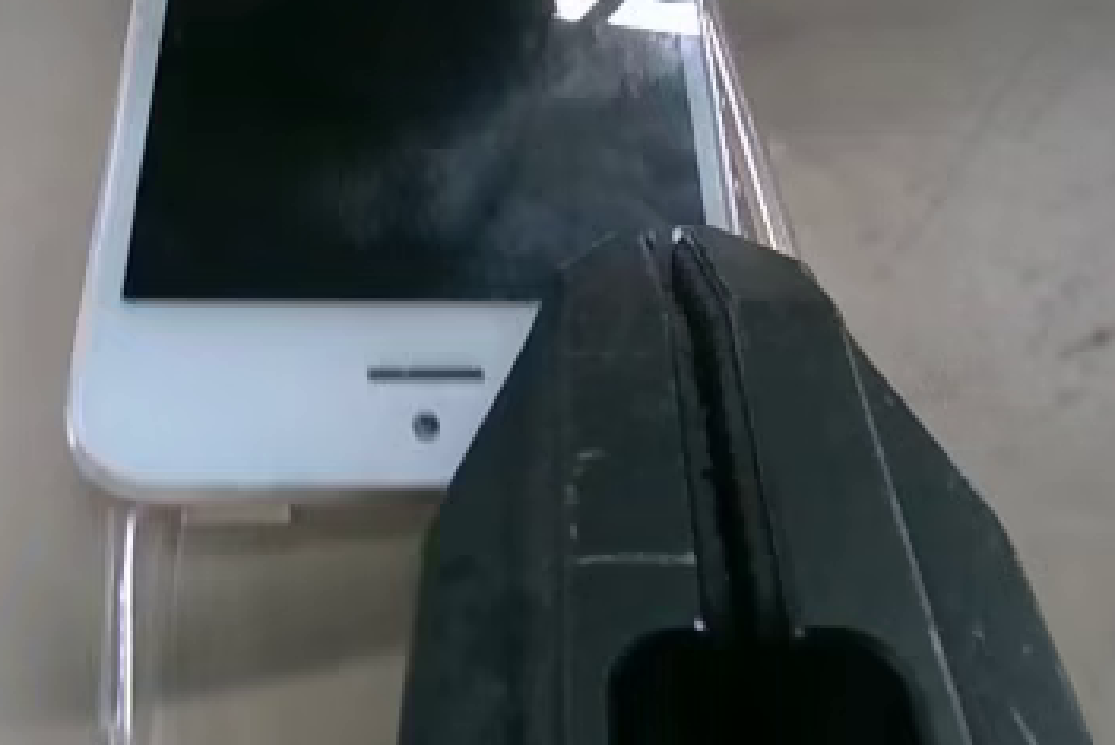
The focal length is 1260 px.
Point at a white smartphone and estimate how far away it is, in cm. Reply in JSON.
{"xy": [419, 74], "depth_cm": 12.1}
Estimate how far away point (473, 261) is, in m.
0.108
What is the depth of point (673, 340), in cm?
8.0
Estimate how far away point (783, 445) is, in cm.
6.7
